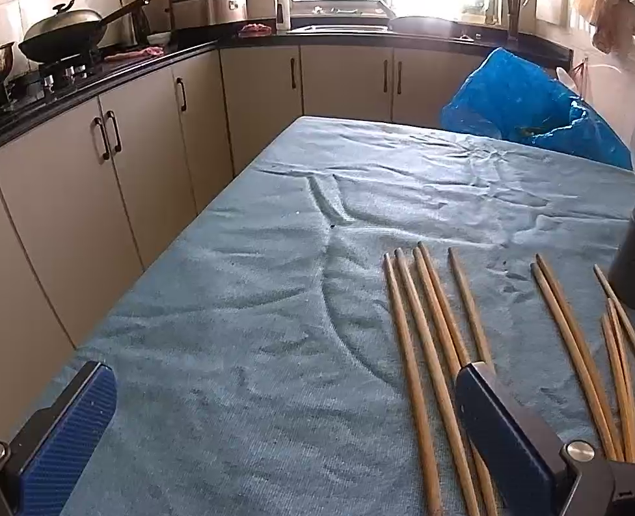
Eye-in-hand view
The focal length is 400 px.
<question>Please determine how far apart the point at 364,107 and the point at 2,185 are. In feet, please. Reply in plain English.</question>
<answer>The point at 364,107 and the point at 2,185 are 4.3 ft apart.</answer>
<question>I'm wondering how far the point at 255,53 is from the point at 333,412. In feet, please. Reply in plain English.</question>
<answer>As the crow flies, the point at 333,412 to the point at 255,53 is 5.2 ft.</answer>
<question>Is the point at 127,175 at less than 5 ft from the camera? Return a boolean.</question>
<answer>true</answer>
<question>Say which is nearer to the lens: the point at 255,53 or the point at 2,185. Reply in plain English.</question>
<answer>In this photo, of the point at 255,53 and the point at 2,185, the one closer to the camera is the point at 2,185.</answer>
<question>Quick one: depth of the point at 263,99? In feet, please. Reply in plain English.</question>
<answer>From the viewpoint of this photo, the point at 263,99 is 5.2 ft away.</answer>
<question>What's farther from the viewpoint: the point at 364,107 or the point at 333,412? Reply in plain English.</question>
<answer>Of the pair the point at 364,107 and the point at 333,412, the one farther out is the point at 364,107.</answer>
<question>how far is it the point at 127,175 to the point at 263,99
In feet, please. Reply in plain English.</question>
<answer>A string stretched from the point at 127,175 to the point at 263,99 would measure 2.4 ft.</answer>
<question>Say the depth of the point at 295,104. In feet, please. Reply in plain English.</question>
<answer>The point at 295,104 lies at roughly 5.2 ft from the camera.</answer>
